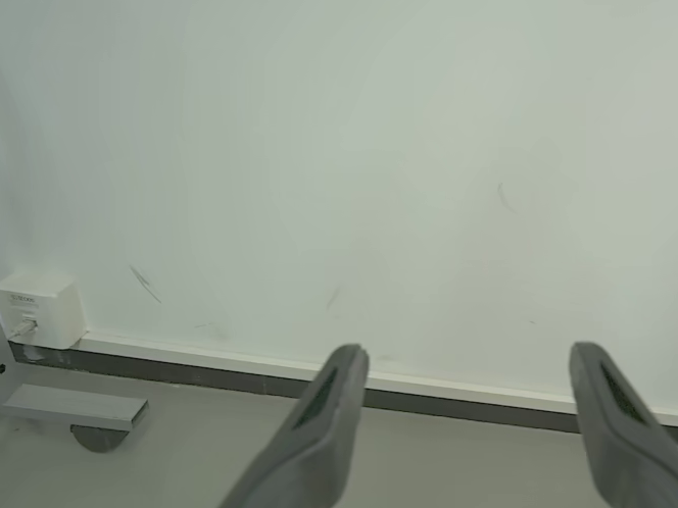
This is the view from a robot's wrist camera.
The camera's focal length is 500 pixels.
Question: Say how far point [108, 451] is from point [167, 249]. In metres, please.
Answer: 0.28m

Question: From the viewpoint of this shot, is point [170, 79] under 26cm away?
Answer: No

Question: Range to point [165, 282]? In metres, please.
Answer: 0.76m

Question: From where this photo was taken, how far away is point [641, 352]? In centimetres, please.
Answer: 64cm

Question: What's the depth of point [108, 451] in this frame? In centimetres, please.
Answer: 71cm

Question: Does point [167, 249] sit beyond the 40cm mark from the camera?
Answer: Yes

